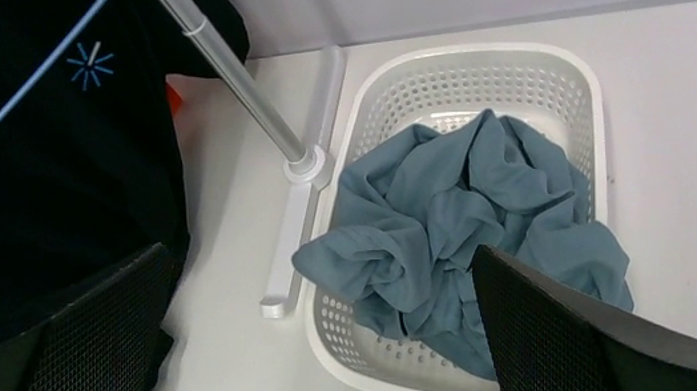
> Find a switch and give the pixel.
not found
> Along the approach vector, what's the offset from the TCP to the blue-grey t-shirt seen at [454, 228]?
about 159 mm
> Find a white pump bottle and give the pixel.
not found
